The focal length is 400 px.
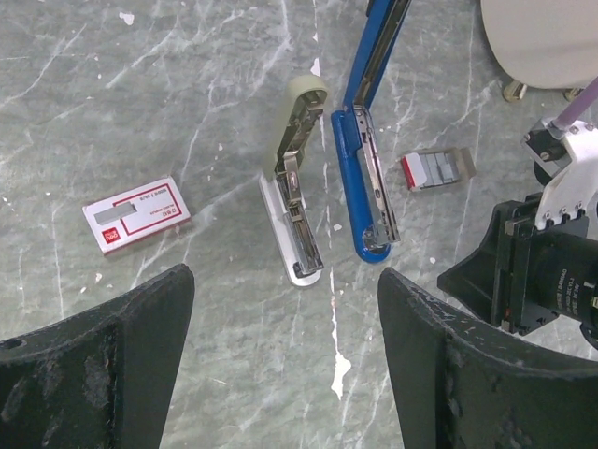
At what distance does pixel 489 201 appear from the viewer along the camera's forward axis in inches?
18.25

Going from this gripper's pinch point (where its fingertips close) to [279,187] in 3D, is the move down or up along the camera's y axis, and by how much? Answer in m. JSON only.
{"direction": "up", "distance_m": 0.049}

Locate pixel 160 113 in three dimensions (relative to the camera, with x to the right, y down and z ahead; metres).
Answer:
(-0.117, -0.093, 0.340)

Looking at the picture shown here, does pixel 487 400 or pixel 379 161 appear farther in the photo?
pixel 379 161

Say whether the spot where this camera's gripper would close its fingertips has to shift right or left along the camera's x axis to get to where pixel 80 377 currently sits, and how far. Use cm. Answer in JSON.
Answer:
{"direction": "left", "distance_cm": 3.5}

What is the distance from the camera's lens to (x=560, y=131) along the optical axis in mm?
262

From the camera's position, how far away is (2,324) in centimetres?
27.0

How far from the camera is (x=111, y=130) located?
32.3 centimetres

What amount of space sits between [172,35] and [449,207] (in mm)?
326

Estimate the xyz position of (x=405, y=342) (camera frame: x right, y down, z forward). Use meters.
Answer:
(0.029, 0.032, 0.109)

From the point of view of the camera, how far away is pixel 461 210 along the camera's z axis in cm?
44.4

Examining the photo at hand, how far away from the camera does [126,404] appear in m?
0.093

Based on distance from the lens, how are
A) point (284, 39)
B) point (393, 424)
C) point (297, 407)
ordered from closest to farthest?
point (297, 407) → point (393, 424) → point (284, 39)

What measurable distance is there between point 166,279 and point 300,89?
0.179 meters

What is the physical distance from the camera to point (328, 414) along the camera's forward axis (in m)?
0.341

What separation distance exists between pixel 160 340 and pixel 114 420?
0.029 metres

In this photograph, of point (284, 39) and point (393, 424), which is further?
point (284, 39)

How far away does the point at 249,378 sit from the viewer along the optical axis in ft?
1.059

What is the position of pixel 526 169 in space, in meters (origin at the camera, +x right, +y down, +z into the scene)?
(0.284, -0.068, 0.499)

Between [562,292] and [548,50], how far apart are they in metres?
0.306

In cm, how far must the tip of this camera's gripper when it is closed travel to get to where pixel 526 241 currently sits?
20.5

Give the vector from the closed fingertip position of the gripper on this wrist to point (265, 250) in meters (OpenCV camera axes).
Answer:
(-0.023, 0.004, 0.201)

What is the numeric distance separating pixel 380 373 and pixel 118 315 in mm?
319

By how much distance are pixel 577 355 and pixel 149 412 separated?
20.68 inches

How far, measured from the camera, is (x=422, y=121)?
0.450 m

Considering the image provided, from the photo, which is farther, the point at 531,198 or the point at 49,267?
the point at 531,198

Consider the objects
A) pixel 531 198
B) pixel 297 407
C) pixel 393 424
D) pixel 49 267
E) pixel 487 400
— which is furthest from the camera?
pixel 393 424
